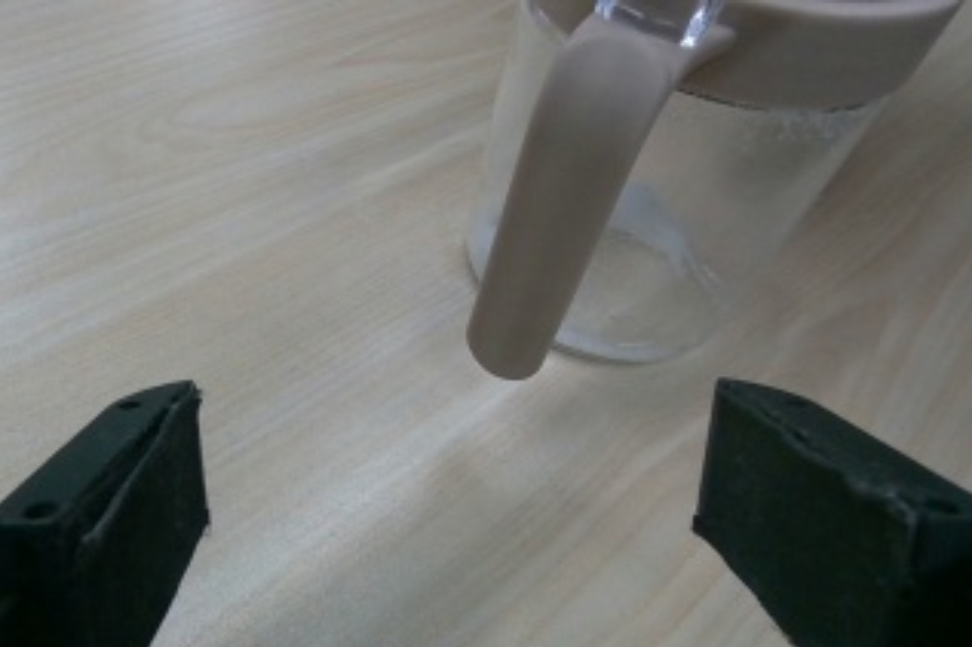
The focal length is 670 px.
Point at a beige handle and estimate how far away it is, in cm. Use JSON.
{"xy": [620, 68], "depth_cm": 9.9}
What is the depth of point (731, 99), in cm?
11.5
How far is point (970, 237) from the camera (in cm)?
23.5
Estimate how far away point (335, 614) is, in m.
0.132
